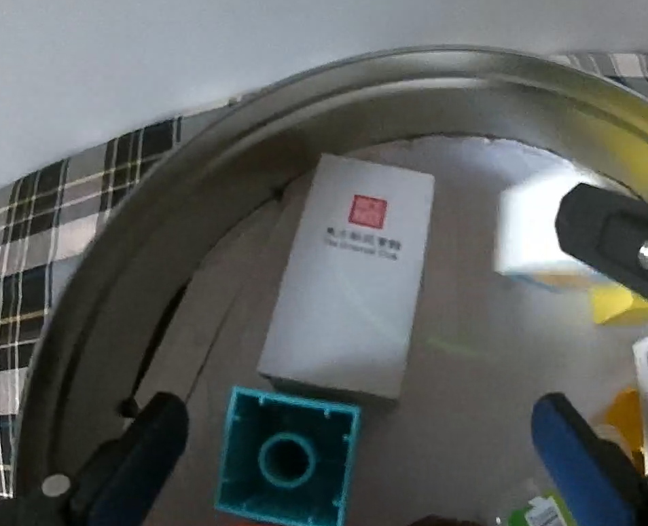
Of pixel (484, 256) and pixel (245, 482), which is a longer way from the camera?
pixel (484, 256)
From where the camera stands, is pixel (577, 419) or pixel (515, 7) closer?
pixel (577, 419)
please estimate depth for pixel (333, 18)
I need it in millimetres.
172
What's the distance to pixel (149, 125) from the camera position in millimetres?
199
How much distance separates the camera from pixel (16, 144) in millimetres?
177
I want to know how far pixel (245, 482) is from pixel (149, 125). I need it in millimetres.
181
